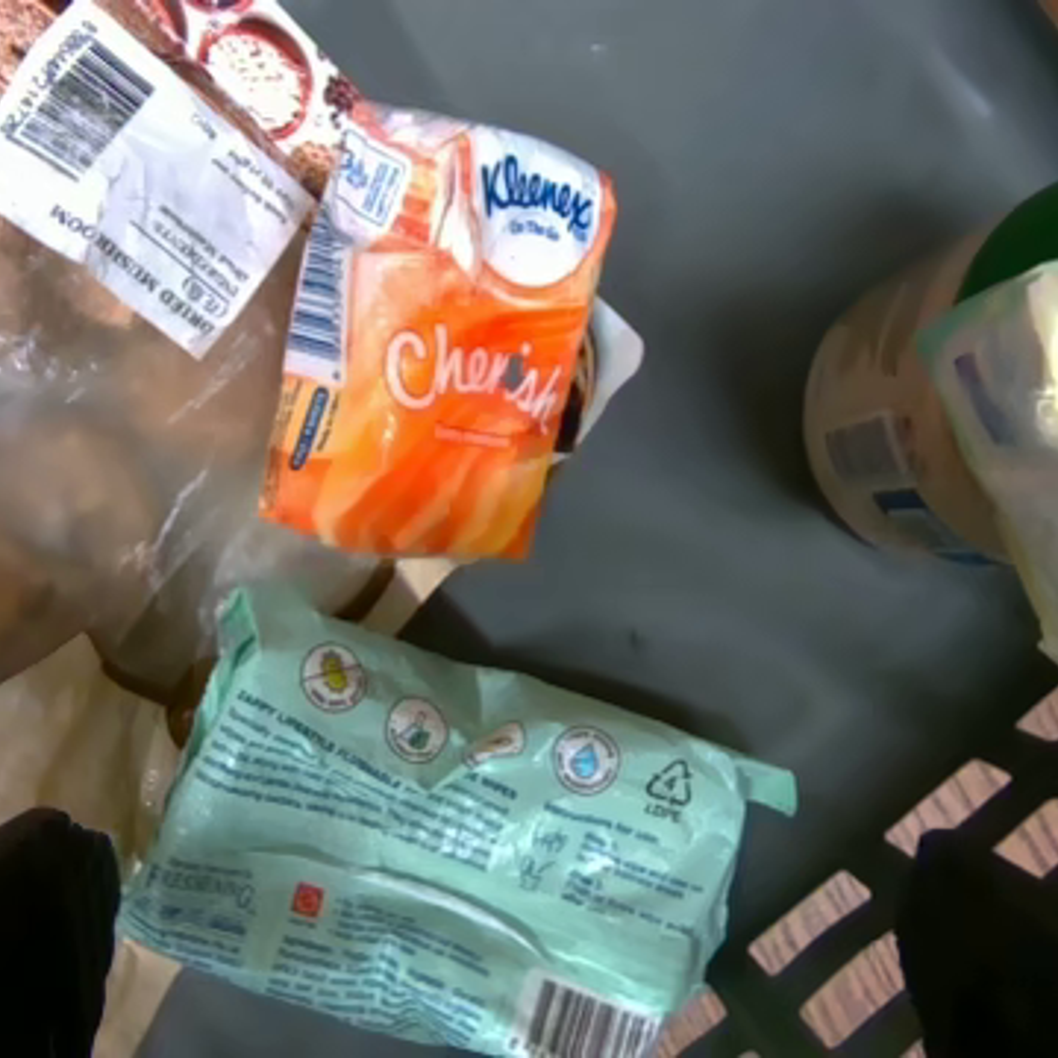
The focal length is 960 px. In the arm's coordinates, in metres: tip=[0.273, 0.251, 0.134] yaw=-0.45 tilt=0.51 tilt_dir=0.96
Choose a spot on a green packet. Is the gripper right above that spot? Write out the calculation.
Green packet: pixel (439, 839)
Going straight down, the gripper lands at: (450, 731)
Offset right in the picture: about -0.002 m
Offset up in the picture: about -0.020 m
Picture right, in the arm's axes = (cos(yaw), sin(yaw)) = (cos(-0.45), sin(-0.45)) = (0.900, -0.435)
Picture up, in the arm's axes = (-sin(yaw), cos(yaw)) = (0.435, 0.900)
Move = offset right * picture right + offset up * picture up = -0.002 * (0.900, -0.435) + (-0.020) * (0.435, 0.900) = (-0.010, -0.017) m
Target = tip + move = (0.273, 0.251) + (-0.010, -0.017) = (0.263, 0.234) m
Length of the move = sqrt((-0.010)^2 + (-0.017)^2) = 0.01972 m
Lined up (within 0.02 m)? 0.01972 < 0.02, so yes
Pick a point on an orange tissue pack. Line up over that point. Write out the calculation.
Orange tissue pack: pixel (439, 354)
Going straight down, the gripper lands at: (450, 731)
Offset right in the picture: about -0.004 m
Offset up in the picture: about 0.066 m
Picture right, in the arm's axes = (cos(yaw), sin(yaw)) = (cos(-0.45), sin(-0.45)) = (0.900, -0.435)
Picture up, in the arm's axes = (-sin(yaw), cos(yaw)) = (0.435, 0.900)
Move = offset right * picture right + offset up * picture up = -0.004 * (0.900, -0.435) + 0.066 * (0.435, 0.900) = (0.025, 0.061) m
Target = tip + move = (0.273, 0.251) + (0.025, 0.061) = (0.298, 0.312) m
Length of the move = sqrt(0.025^2 + 0.061^2) = 0.066 m
Already lined up (within 0.02 m)? 0.066 >= 0.02, so no
